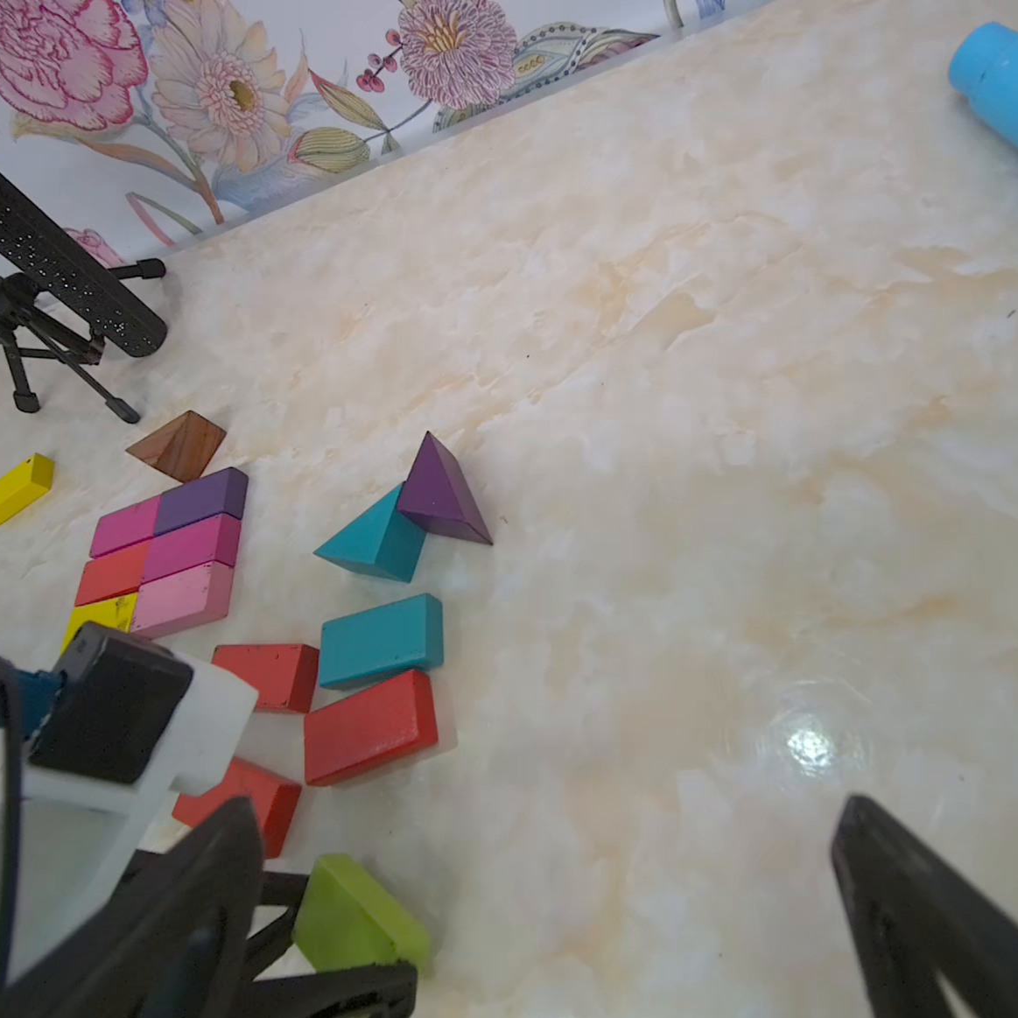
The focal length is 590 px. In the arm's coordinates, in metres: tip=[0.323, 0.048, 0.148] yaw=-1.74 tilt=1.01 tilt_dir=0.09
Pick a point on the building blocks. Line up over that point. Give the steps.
Building blocks: at (380, 641)
Spot straight below the gripper: (694, 842)
Offset right in the image ≈ -0.135 m
Offset up in the image ≈ 0.075 m
Image right, in the arm's axes = (cos(yaw), sin(yaw)) = (cos(-1.74), sin(-1.74)) = (-0.168, -0.986)
Image up, in the arm's axes = (-sin(yaw), cos(yaw)) = (0.986, -0.168)
Move = offset right × image right + offset up × image up = -0.135 × (-0.168, -0.986) + 0.075 × (0.986, -0.168) = (0.097, 0.121) m
New position = tip + move = (0.323, 0.048) + (0.097, 0.121) = (0.420, 0.169) m
Length of the move = √(0.097² + 0.121²) = 0.155 m
Lined up before moving (within 0.02 m)? 0.155 ≥ 0.02, so no
